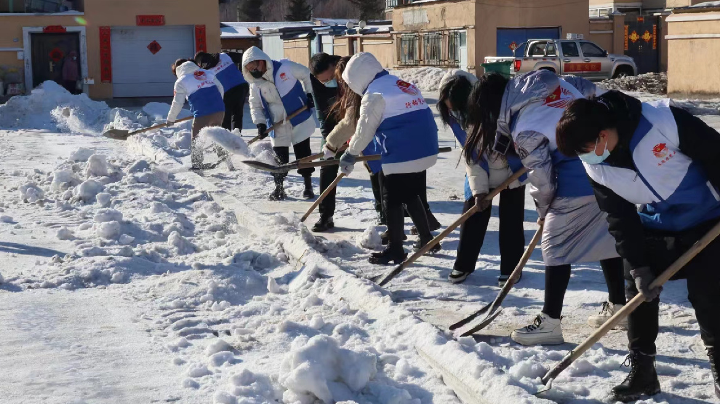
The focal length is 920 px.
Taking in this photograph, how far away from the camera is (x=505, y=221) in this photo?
582cm

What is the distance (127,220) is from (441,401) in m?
4.88

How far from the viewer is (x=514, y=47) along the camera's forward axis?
32.6m

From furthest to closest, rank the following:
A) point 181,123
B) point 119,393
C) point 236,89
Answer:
point 181,123, point 236,89, point 119,393

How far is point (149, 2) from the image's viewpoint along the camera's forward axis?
3041cm

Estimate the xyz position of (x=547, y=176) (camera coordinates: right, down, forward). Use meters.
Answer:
(0.93, -0.13, 4.56)

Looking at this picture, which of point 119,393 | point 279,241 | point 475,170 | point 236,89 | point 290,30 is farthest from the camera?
point 290,30

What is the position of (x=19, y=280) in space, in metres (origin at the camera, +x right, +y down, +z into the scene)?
(-2.37, 0.54, 6.36)

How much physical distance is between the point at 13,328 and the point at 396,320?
2.19m

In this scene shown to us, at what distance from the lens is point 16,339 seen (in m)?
5.00

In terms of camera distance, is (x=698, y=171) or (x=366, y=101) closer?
(x=698, y=171)

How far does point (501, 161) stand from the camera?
221 inches

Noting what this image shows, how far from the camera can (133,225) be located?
26.1 feet

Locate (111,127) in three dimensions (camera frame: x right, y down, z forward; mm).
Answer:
(-4830, -1448, 17786)

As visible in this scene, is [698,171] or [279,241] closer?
[698,171]

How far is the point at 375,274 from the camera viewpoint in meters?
6.29

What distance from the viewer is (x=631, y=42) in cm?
3421

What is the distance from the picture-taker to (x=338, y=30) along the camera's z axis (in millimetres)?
39664

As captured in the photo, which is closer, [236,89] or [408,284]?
[408,284]

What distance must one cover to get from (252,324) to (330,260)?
1403 mm

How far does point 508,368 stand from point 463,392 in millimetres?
413

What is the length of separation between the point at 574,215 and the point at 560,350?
0.67 m

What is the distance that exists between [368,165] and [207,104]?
4408mm
